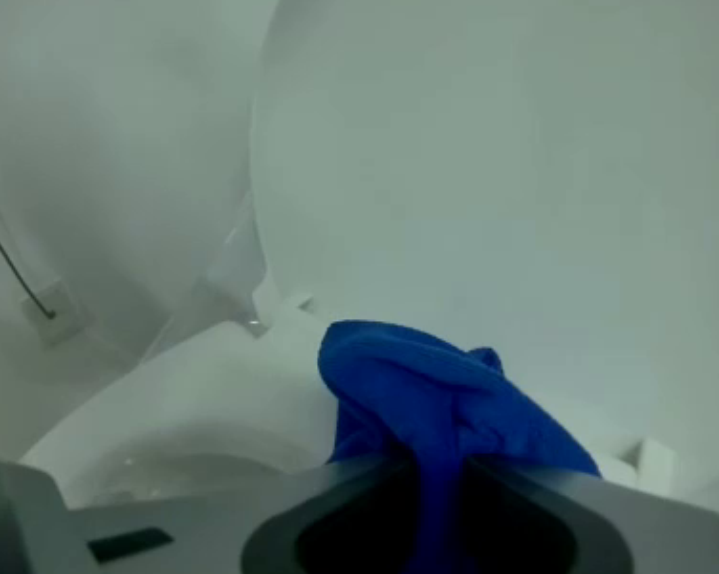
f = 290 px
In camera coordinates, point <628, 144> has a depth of 69 mm.
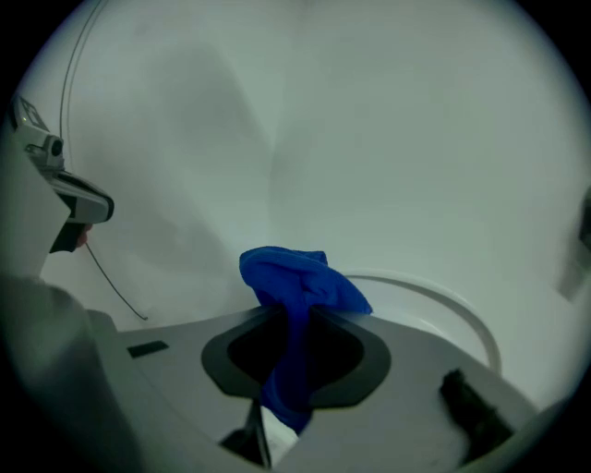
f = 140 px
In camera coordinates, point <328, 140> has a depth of 364 mm.
